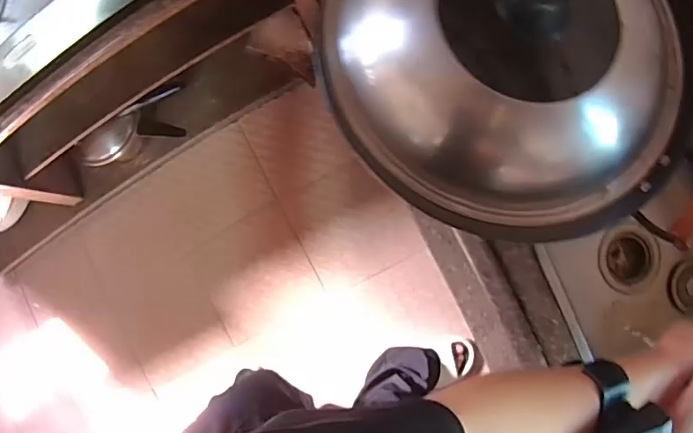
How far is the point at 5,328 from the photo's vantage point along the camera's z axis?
1527mm

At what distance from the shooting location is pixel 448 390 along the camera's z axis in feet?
1.185

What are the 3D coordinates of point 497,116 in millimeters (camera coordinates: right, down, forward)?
(169, -116, 590)

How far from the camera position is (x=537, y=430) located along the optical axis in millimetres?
359

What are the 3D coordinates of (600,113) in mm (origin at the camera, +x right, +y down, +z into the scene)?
(284, -121, 556)

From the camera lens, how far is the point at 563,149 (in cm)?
56.1

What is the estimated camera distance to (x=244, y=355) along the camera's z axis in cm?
145.3

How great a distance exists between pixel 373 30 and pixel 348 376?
1024mm

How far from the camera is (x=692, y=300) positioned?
73.5 cm

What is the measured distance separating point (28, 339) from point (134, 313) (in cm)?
44.3

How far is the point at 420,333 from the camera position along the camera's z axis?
54.11 inches

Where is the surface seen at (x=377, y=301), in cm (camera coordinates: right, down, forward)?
(8.3, 22.3, 141.9)

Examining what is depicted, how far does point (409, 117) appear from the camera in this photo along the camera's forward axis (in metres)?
0.585

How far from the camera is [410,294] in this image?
1.417 m
